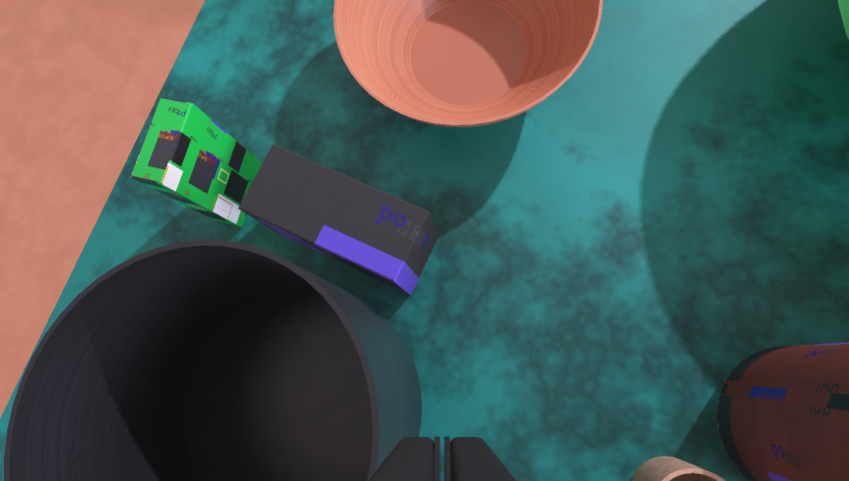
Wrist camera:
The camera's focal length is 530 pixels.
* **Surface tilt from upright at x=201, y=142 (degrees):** 0
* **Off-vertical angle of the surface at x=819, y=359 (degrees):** 0
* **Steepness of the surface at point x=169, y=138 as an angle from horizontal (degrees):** 0
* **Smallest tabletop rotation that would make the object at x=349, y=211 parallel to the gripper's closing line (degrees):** 26
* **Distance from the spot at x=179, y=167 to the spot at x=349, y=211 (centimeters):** 8.3
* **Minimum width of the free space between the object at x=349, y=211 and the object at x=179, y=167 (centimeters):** 2.2
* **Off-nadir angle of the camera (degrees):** 15
